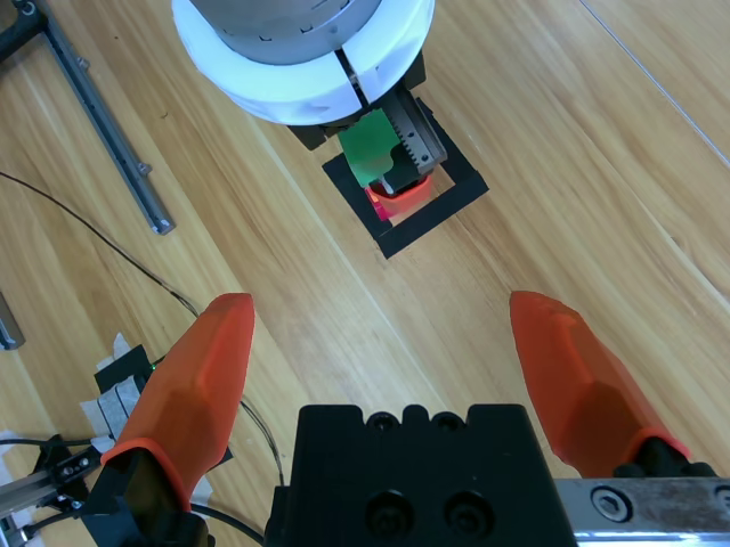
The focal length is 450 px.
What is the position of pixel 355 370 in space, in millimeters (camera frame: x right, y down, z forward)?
(-8, 73, 371)

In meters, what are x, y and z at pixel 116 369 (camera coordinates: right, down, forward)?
(-0.226, 0.079, 0.405)

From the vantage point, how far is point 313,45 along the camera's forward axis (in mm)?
140

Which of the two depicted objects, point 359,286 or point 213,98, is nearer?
point 359,286

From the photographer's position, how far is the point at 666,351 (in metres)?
0.33

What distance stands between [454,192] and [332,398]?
19.9 centimetres

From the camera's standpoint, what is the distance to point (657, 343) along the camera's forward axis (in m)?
0.34

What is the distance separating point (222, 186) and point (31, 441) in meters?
0.29

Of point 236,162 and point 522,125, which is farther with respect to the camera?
point 236,162

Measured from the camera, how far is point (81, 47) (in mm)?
447

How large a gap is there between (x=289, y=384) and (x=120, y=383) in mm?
153

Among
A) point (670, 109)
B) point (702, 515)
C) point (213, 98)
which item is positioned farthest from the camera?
point (213, 98)

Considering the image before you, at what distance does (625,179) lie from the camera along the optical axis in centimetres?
34.9

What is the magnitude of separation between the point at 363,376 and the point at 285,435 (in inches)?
3.28

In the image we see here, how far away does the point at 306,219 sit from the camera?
390 millimetres

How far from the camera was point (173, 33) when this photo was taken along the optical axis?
16.98 inches

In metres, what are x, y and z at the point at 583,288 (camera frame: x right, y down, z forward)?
(0.171, 0.005, 0.347)

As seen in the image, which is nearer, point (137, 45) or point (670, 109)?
point (670, 109)

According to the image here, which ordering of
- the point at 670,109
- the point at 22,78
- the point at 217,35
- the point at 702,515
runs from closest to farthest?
the point at 702,515 < the point at 217,35 < the point at 670,109 < the point at 22,78

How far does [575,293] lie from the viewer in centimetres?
34.8

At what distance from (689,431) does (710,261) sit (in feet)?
0.42

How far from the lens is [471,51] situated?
0.38 metres
